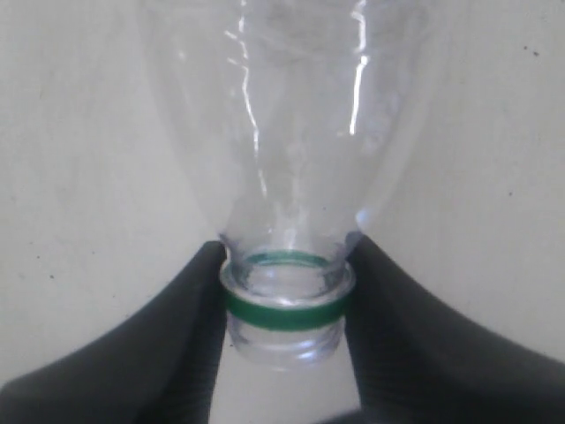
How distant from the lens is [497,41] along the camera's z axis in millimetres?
129

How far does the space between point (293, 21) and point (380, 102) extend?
0.125ft

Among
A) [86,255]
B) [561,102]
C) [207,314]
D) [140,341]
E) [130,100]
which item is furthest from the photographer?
[86,255]

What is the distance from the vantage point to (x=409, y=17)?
0.435ft

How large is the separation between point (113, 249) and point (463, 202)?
133 mm

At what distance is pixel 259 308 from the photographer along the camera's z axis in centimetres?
10.5

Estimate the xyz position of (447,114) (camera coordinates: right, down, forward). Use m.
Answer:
(0.052, -0.025, 0.138)

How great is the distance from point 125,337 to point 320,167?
0.291ft

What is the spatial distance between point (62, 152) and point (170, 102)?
50mm

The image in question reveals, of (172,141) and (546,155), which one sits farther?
(172,141)

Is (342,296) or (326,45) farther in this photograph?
(326,45)

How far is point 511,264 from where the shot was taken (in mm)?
146

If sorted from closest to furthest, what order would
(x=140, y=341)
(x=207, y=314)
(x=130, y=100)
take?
(x=140, y=341) < (x=207, y=314) < (x=130, y=100)

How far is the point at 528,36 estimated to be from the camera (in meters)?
0.13

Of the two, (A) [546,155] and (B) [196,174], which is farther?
(B) [196,174]

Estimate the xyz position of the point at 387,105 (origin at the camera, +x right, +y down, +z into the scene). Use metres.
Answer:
(0.035, -0.028, 0.141)

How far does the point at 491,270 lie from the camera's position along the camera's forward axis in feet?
0.49

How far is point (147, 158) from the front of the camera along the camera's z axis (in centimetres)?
16.3

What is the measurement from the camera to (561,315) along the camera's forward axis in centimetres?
14.8

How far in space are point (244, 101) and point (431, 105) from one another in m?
0.06

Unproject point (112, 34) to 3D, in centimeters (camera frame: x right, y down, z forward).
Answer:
(-5.9, -5.5, 15.3)

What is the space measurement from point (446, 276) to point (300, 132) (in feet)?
0.23

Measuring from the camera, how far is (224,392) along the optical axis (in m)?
0.18
